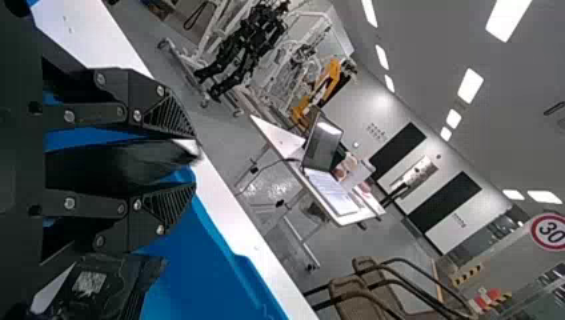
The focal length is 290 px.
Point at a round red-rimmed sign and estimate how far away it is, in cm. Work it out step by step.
Position in the image: (548, 224)
Edge pixels: (547, 214), (547, 250)
Size in pixels = 250 - 214 = 36 px
Physical size ≈ 45.6 cm
Distance from the camera = focal length × physical size / size in pixels = 290 × 45.6 / 36 = 367.3 cm
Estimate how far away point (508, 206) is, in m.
7.697
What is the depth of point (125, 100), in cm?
12.7
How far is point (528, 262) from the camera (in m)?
6.198
